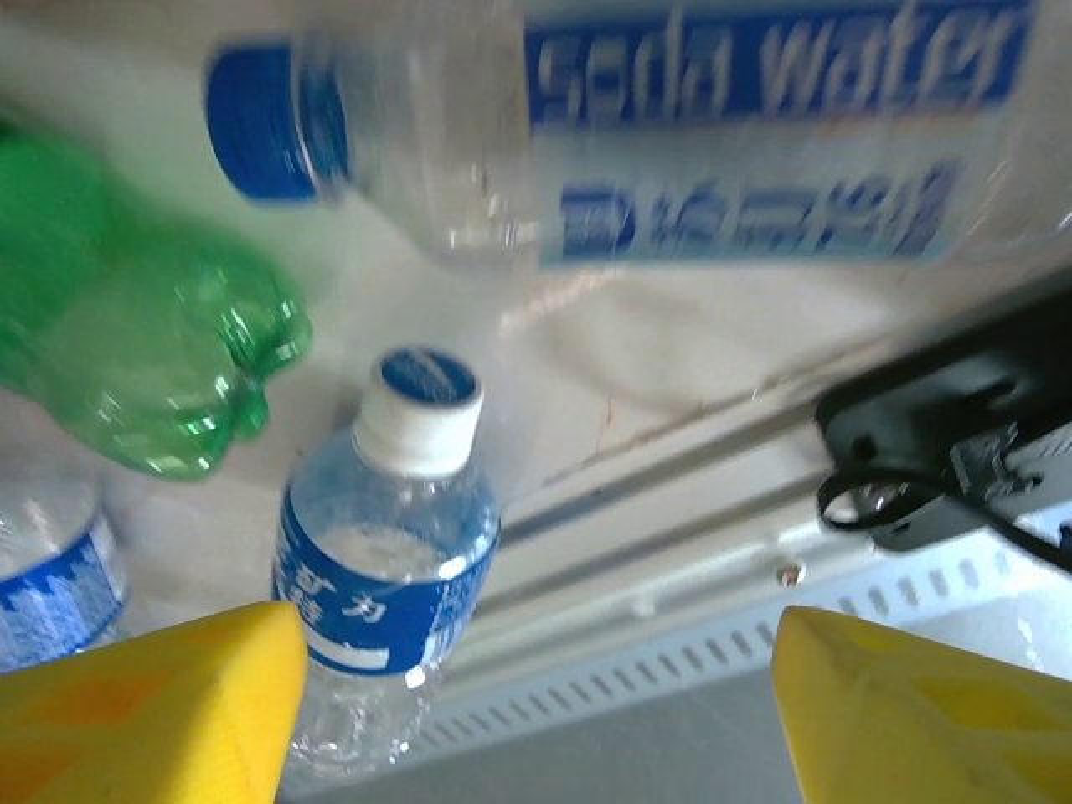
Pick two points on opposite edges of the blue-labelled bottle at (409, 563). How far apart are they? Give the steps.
True size ~ 6.1 cm
Edge pixels: (274, 573), (493, 558)
Apparent size = sqrt((493 - 274)**2 + (573 - 558)**2) = 220 px
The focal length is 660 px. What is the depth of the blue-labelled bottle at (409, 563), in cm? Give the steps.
Depth = focal length * true size / apparent size = 660 * 6.1 / 220 = 18.3 cm
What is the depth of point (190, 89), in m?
0.162
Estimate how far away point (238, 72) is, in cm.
12.4
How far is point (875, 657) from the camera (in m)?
0.075
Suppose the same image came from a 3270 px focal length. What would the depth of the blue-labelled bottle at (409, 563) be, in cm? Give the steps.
Depth = focal length * true size / apparent size = 3270 * 6.1 / 220 = 90.7 cm
